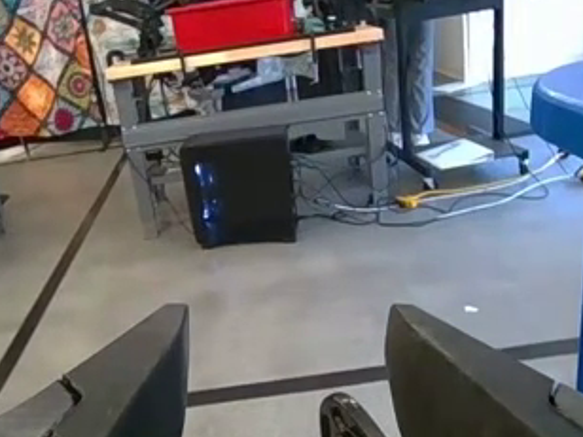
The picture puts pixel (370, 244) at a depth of 2.6 meters.
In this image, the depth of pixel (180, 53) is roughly 2.7 meters.
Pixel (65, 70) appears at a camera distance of 4.7 meters.
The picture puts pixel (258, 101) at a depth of 2.9 meters.
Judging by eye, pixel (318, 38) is 2.7 meters from the camera.
